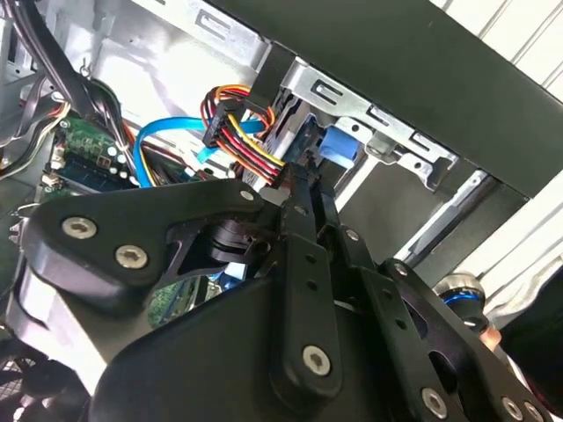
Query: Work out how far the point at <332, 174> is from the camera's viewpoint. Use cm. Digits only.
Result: 17.1
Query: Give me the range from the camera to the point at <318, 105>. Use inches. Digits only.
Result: 5.4
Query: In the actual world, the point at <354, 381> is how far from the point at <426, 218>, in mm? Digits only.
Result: 124
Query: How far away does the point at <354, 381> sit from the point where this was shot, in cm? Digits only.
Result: 7.1
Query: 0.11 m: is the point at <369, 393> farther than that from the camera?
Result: No.
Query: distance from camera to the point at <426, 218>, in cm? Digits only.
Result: 17.6
